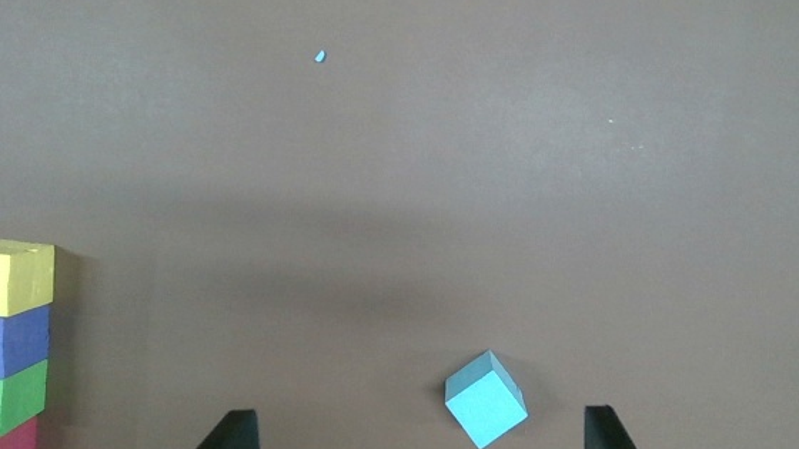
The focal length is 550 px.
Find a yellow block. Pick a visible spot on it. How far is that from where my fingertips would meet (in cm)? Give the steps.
Where the fingertips would meet: at (423, 414), depth ≈ 16.4 cm
Yellow block: at (26, 264), depth ≈ 55.0 cm
Ahead = object depth − fingertip depth = 55.0 − 16.4 = 38.6 cm
Right of the fingertips ≈ -42.6 cm
Down from the fingertips ≈ -0.8 cm
Straight-line distance = √(ahead² + right² + down²) = √(38.6² + (-42.6)² + (-0.8)²) = 57.5 cm
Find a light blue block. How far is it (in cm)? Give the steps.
Location: (482, 396)
Edge pixels: (462, 367), (506, 431)
Size in pixels = √((506 − 462)² + (431 − 367)²) = 78 px
Real size ≈ 7.6 cm
Distance = focal length × real size ÷ size in pixels = 550 × 7.6 ÷ 78 = 53.6 cm
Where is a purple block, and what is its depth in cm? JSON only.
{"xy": [26, 331], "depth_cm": 56.0}
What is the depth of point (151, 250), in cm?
58.3
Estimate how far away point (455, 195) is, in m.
0.57
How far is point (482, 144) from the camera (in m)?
0.57
